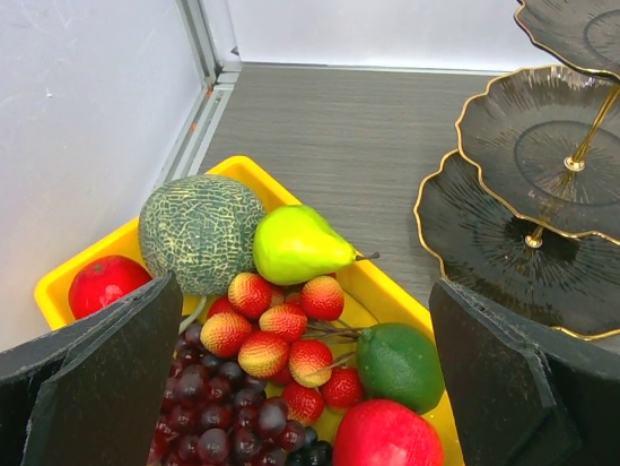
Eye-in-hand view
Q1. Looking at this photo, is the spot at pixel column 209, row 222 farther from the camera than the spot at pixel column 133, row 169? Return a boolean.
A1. False

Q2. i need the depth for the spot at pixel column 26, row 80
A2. The camera sees the spot at pixel column 26, row 80 at a depth of 39.0 cm.

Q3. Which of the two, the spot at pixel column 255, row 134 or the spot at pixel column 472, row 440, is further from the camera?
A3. Between the spot at pixel column 255, row 134 and the spot at pixel column 472, row 440, the more distant from the lens is the spot at pixel column 255, row 134.

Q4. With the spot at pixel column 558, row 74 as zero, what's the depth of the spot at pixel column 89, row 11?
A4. The depth of the spot at pixel column 89, row 11 exceeds that of the spot at pixel column 558, row 74 by 7.1 cm.

